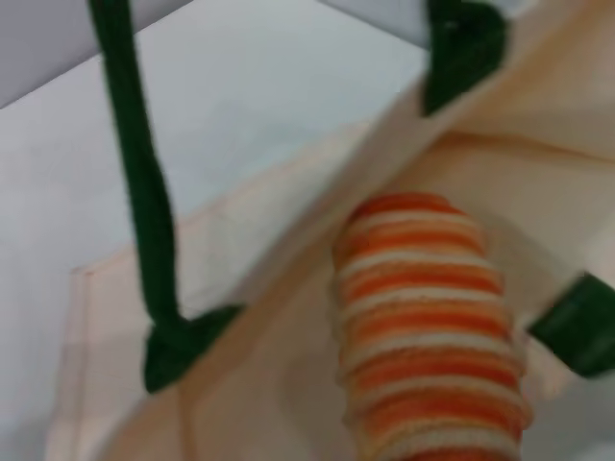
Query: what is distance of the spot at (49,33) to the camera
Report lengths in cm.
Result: 53.4 centimeters
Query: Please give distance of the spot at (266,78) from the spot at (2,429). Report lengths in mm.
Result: 328 millimeters
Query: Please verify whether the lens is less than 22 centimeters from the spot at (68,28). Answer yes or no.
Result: no
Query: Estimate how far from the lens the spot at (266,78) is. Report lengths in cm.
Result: 50.4 centimeters
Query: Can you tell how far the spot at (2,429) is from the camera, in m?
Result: 0.337 meters
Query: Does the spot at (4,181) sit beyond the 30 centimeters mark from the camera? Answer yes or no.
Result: yes
